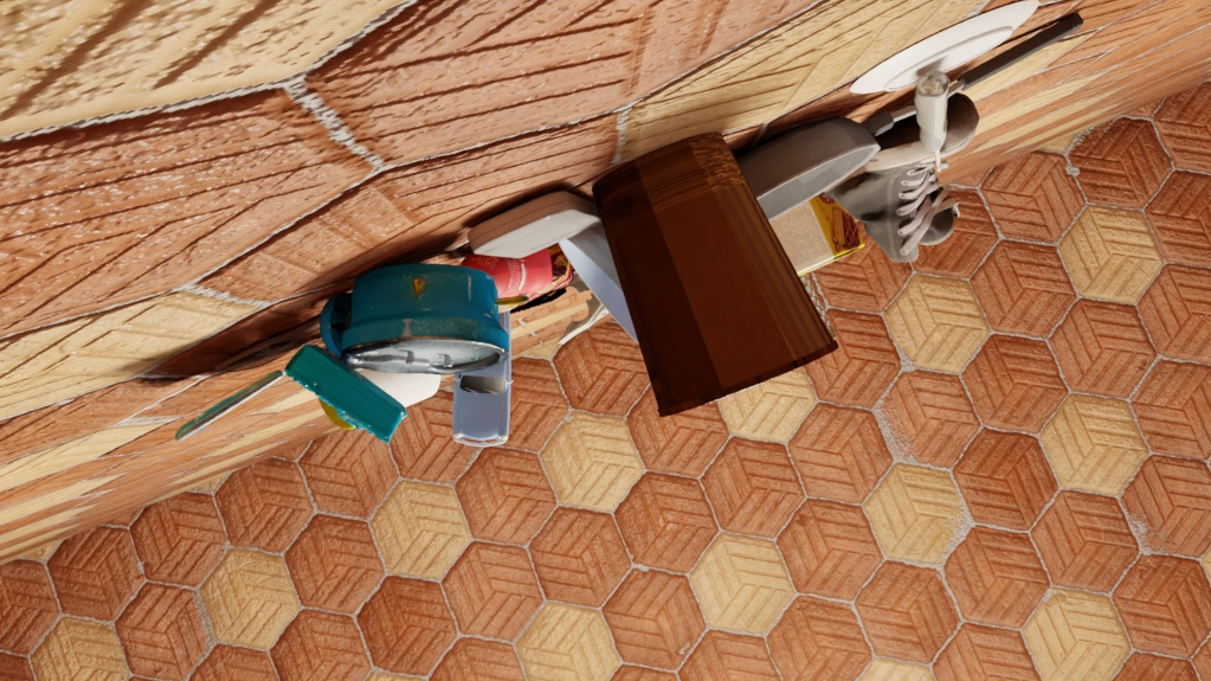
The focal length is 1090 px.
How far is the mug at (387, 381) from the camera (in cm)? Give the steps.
Opposite edges: (330, 421), (438, 374)
True size across the line of sight ≈ 12.3 cm
Size in the image = √((438 - 330)² + (421 - 374)²) = 118 px
Distance = focal length · true size / size in the image = 1090 · 12.3 / 118 = 113.6 cm
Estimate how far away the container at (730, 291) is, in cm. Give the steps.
Opposite edges: (659, 148), (750, 386)
True size across the line of sight ≈ 18.0 cm
Size in the image = √((750 - 659)² + (386 - 148)²) = 255 px
Distance = focal length · true size / size in the image = 1090 · 18.0 / 255 = 76.9 cm
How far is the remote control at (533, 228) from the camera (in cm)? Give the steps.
Opposite edges: (471, 250), (593, 202)
True size across the line of sight ≈ 9.3 cm
Size in the image = √((593 - 471)² + (250 - 202)²) = 131 px
Distance = focal length · true size / size in the image = 1090 · 9.3 / 131 = 77.4 cm
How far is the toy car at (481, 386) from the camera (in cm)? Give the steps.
Opposite edges: (501, 311), (496, 446)
True size across the line of sight ≈ 13.4 cm
Size in the image = √((501 - 496)² + (446 - 311)²) = 135 px
Distance = focal length · true size / size in the image = 1090 · 13.4 / 135 = 108.2 cm
